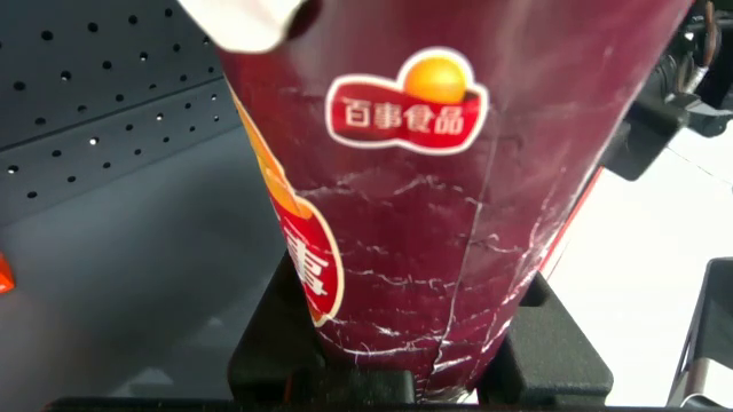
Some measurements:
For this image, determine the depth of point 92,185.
30.0 centimeters
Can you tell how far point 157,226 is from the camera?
28.9 centimeters
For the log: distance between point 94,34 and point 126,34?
2.0 centimeters
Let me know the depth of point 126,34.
26.1 centimeters
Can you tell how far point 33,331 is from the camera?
22.3 centimeters
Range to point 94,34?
24.7 centimeters
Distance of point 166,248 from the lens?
27.7 centimeters
